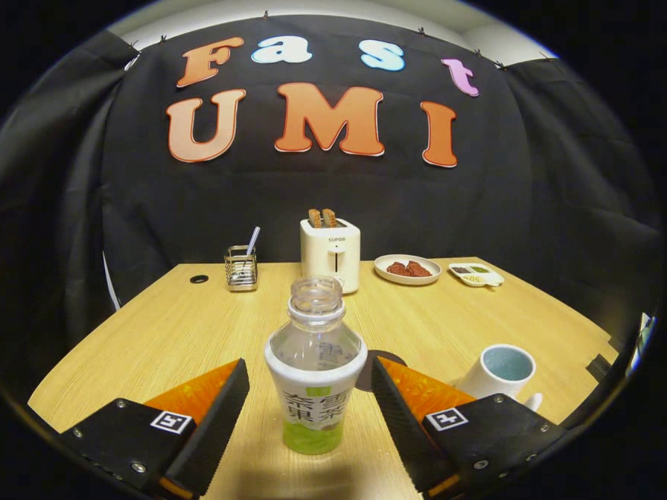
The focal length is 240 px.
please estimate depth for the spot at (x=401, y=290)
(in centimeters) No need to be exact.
The camera is 56 centimetres from the spot at (x=401, y=290).
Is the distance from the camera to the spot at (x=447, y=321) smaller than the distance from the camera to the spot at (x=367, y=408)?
no
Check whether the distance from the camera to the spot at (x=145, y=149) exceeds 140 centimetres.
no
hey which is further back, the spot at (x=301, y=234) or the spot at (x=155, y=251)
The spot at (x=155, y=251) sits farther back.
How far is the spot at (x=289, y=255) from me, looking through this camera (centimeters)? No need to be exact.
Close to 78 centimetres.
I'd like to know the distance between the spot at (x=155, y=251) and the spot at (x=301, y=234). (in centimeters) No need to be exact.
~56 centimetres
